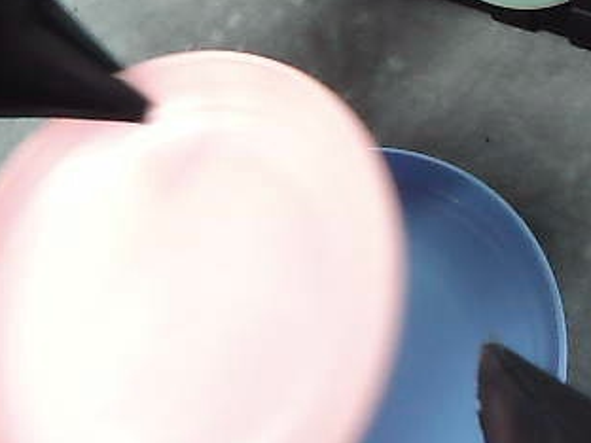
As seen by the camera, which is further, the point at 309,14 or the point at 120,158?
the point at 309,14

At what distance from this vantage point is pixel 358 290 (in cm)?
29.5

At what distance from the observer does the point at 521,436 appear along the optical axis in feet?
0.36

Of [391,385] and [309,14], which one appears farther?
[309,14]

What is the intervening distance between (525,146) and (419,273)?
0.258 ft

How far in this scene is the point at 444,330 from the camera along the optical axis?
0.37 m

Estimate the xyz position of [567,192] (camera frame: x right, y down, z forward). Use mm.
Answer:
(117, -13, 383)

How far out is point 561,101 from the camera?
0.41 meters

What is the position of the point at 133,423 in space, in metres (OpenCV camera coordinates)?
(-0.061, 0.076, 0.323)

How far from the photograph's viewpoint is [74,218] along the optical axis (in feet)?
1.19

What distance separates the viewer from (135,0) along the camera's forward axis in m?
0.58

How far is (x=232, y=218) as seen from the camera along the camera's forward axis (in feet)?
1.11

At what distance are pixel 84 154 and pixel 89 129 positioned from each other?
0.01 metres

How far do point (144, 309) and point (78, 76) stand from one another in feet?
0.32

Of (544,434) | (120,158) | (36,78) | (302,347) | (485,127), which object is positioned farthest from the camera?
(485,127)

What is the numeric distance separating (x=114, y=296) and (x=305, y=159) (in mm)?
97

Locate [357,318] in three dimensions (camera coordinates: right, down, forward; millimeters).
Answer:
(20, 33, 292)

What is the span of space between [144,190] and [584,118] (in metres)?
0.20

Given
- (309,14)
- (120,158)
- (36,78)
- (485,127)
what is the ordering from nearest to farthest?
(36,78), (120,158), (485,127), (309,14)

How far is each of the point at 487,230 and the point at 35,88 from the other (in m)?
0.20

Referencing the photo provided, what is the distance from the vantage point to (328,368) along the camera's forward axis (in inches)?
11.61

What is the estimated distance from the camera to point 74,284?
1.156 ft

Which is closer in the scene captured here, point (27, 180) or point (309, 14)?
point (27, 180)
